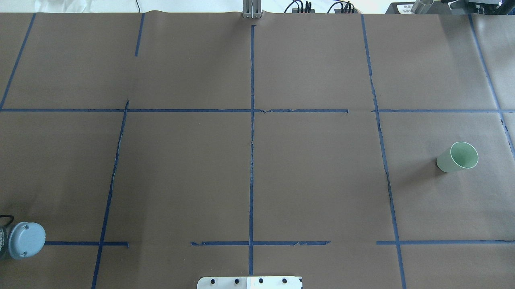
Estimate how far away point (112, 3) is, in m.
1.196
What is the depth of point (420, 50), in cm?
98.4
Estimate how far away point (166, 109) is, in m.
0.895
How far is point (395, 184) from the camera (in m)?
0.817
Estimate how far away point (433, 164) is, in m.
0.835
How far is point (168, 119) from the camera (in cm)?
88.6
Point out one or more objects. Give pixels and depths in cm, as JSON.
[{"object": "green cup", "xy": [462, 154], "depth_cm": 80.6}]
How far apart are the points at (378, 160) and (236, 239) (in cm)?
47.4
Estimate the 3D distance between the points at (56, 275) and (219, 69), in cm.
73.9
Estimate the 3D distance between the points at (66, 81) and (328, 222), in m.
0.945
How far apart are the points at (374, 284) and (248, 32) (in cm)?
88.2
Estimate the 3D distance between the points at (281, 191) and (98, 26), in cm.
88.1
